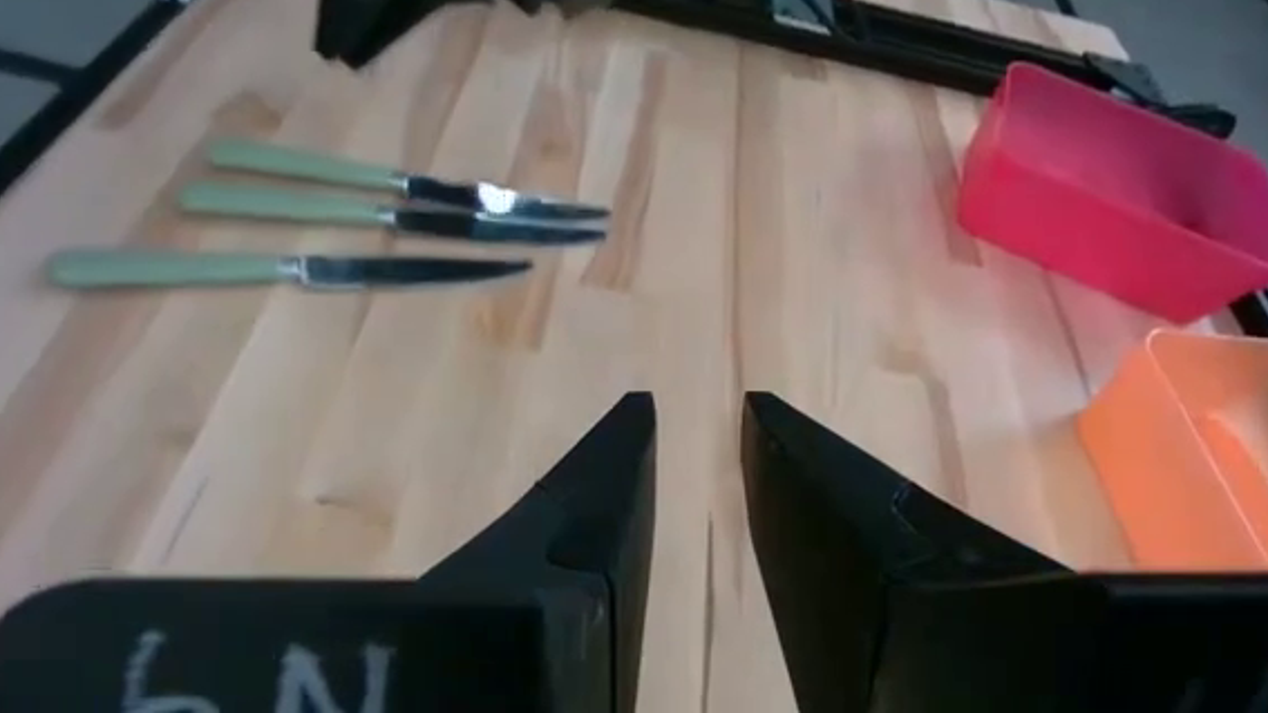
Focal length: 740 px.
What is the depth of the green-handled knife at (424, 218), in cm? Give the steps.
Physical size ≈ 22.0 cm
Opposite edges: (182, 194), (602, 237)
Size in the image = √((602 − 182)² + (237 − 194)²) = 422 px
Depth = focal length × physical size ÷ size in the image = 740 × 22.0 ÷ 422 = 38.6 cm
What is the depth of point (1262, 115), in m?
2.543
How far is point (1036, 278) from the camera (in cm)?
47.4
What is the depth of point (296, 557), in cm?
28.4
